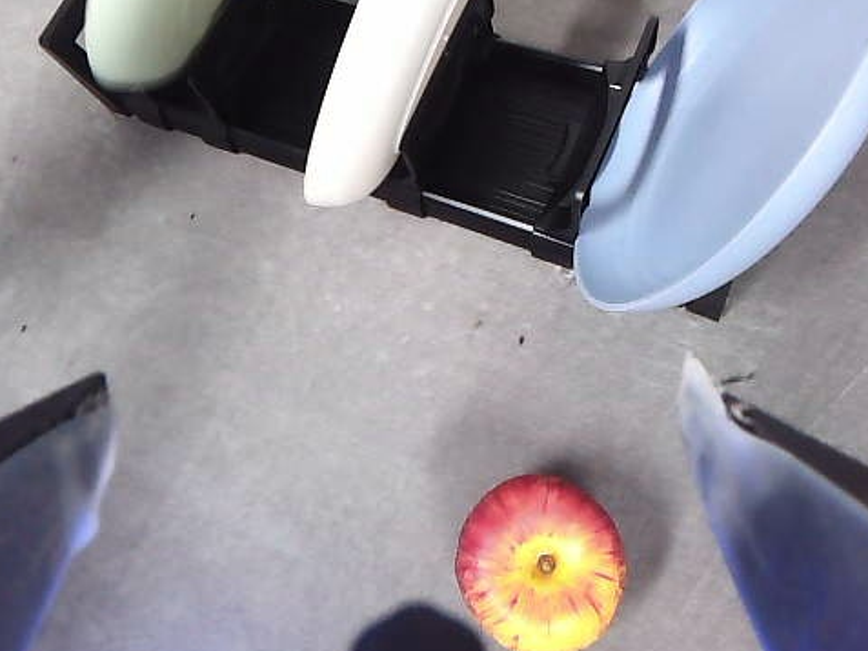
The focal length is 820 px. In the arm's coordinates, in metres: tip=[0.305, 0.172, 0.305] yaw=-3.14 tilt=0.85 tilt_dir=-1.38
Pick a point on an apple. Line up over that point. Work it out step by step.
Apple: at (530, 528)
Going straight down, the gripper lands at: (525, 561)
Offset right in the image ≈ 0.022 m
Offset up in the image ≈ -0.025 m (measured in the arm's xy plane; from this camera angle, the point appears above the landing spot)
Image right, in the arm's axes = (cos(yaw), sin(yaw)) = (cos(-3.14), sin(-3.14)) = (-1.000, -0.002)
Image up, in the arm's axes = (-sin(yaw), cos(yaw)) = (0.002, -1.000)
Move = offset right × image right + offset up × image up = 0.022 × (-1.000, -0.002) + (-0.025) × (0.002, -1.000) = (-0.022, 0.025) m
Goal = tip + move = (0.305, 0.172) + (-0.022, 0.025) = (0.283, 0.197) m
Distance to move = √((-0.022)² + 0.025²) = 0.033 m
Already lined up (within 0.02 m)? 0.033 ≥ 0.02, so no
